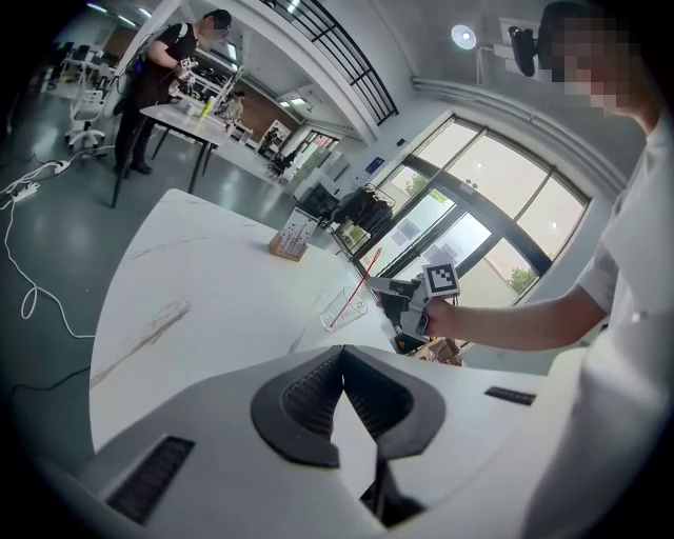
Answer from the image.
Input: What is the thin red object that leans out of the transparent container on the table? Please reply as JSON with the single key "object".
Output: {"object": "straw or stirring stick"}
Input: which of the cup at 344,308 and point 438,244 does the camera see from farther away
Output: point 438,244
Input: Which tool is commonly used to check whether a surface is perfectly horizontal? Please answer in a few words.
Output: A spirit level.
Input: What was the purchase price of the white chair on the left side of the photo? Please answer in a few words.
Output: The photo cannot show that.
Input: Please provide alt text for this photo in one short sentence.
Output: A wide-angle view past a dark gripper shows a pale table in a workspace, with two people holding devices nearby.
